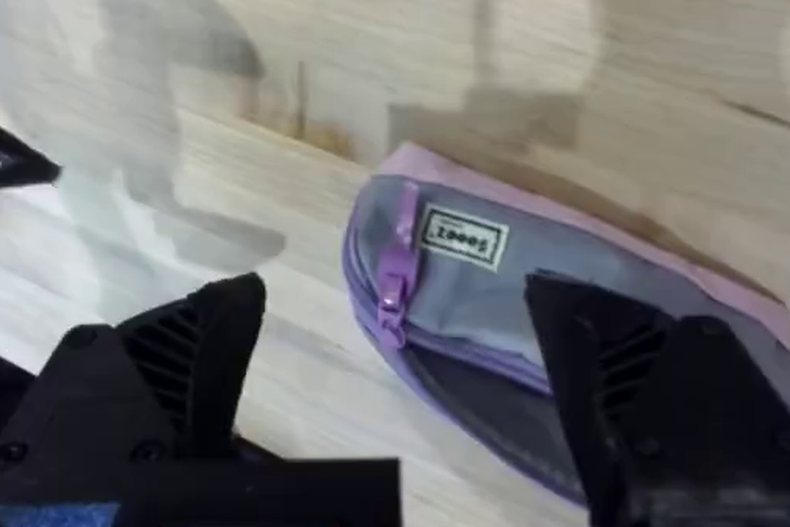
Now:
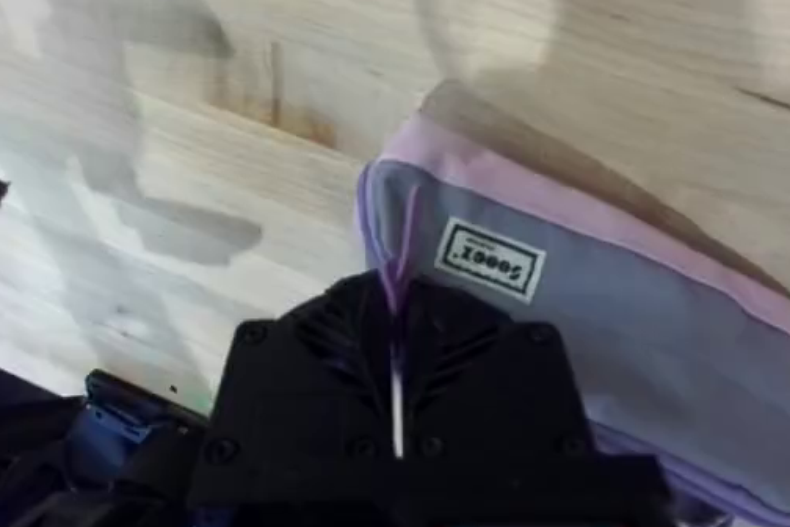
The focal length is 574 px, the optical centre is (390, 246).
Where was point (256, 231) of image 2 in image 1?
[280, 240]
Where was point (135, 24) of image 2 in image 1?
[180, 47]
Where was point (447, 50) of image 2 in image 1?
[456, 69]
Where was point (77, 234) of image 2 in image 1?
[116, 242]
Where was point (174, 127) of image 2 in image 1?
[209, 141]
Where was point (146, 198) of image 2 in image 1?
[181, 208]
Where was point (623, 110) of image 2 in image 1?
[618, 123]
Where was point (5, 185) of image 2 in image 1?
[58, 168]
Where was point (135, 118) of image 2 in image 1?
[175, 132]
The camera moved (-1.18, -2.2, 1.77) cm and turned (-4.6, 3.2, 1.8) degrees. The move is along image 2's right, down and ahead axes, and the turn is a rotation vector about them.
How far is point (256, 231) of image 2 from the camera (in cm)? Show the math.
In image 1: (280, 240)
Lens distortion: small
With the camera's turn undone = (280, 240) rotated by (4.6, -3.2, -1.8) degrees = (245, 197)
Parallax in y = 197 - 231 = -34 px
Pixels from centre = 197 - 246 = -49 px
Depth = (focal length * move down - pixels from centre * move ahead) / parallax = (574 * (-2.2) - (-49) * 1.77) / (-34) = (-1262.8 - (-86.73)) / (-34) = -1176.07 / (-34) = 34.6 cm
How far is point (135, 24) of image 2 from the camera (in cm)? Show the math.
In image 1: (180, 47)
Lens distortion: small
With the camera's turn undone = (180, 47) rotated by (4.6, -3.2, -1.8) degrees = (128, -4)
Parallax in y = -4 - 24 = -28 px
Pixels from centre = -4 - 246 = -250 px
Depth = (focal length * move down - pixels from centre * move ahead) / parallax = (574 * (-2.2) - (-250) * 1.77) / (-28) = (-1262.8 - (-442.5)) / (-28) = -820.3 / (-28) = 29.3 cm
